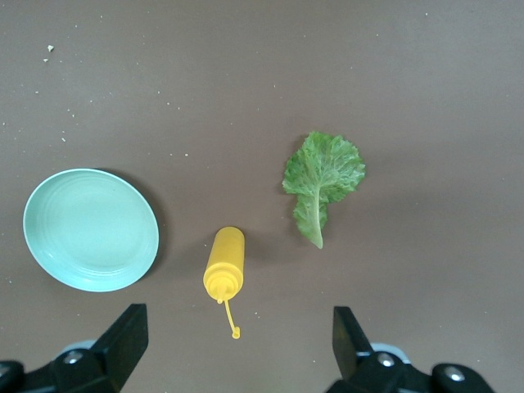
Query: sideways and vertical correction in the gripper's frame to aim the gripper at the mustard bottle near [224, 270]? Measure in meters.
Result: It's 0.033 m left and 0.047 m down.
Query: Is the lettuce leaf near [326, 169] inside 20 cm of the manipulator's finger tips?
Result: No
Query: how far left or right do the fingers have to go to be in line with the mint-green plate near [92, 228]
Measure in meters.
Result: Best guess: 0.255 m left.
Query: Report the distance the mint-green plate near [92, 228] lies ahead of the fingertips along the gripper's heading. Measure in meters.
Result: Around 0.330 m to go.
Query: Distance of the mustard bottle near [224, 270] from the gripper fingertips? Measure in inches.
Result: My estimate: 8.1 in.
